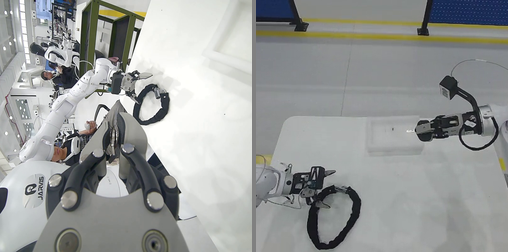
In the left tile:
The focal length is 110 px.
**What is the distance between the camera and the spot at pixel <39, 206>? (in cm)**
Roughly 28.2 centimetres.

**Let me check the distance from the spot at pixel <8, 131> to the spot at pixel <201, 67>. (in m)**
Roughly 7.170 metres.

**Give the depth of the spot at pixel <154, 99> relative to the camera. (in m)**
Around 0.533 metres.

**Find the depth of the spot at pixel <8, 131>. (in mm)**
Around 4643 millimetres.

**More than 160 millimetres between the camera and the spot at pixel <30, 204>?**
yes

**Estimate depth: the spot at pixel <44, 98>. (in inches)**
217.5 inches.

